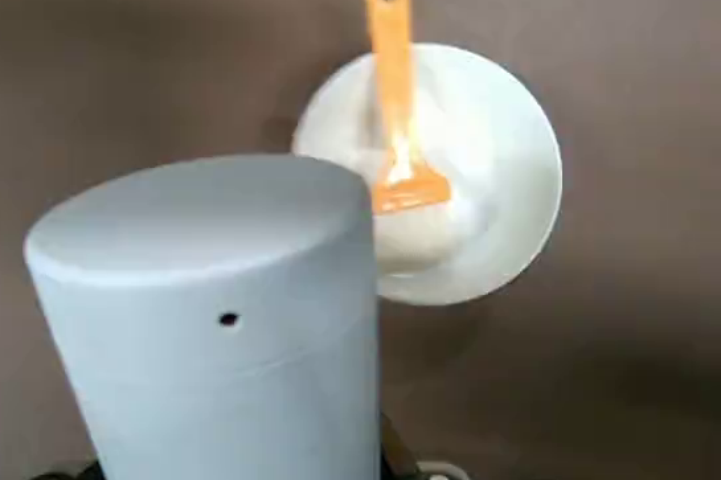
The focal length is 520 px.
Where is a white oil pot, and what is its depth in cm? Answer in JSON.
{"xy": [224, 345], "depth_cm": 6.9}
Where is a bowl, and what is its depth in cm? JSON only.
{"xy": [471, 183], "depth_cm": 23.9}
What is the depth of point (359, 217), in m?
0.08
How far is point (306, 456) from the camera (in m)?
0.08
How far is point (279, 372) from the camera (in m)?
0.07
